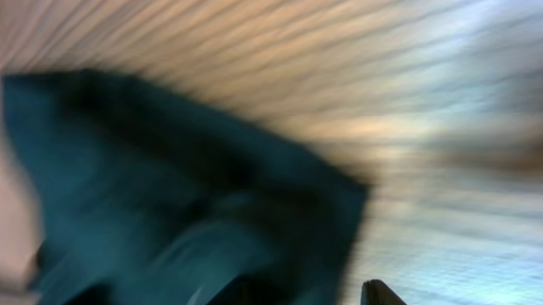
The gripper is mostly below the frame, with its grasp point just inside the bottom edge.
Question: need to line the fingers up with the cloth at (191, 204), which way, left or right? Answer in JSON.
Answer: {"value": "left"}

Question: Let me know the depth of the cloth at (191, 204). Use inches. Answer in JSON.
Answer: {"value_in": 6.9}

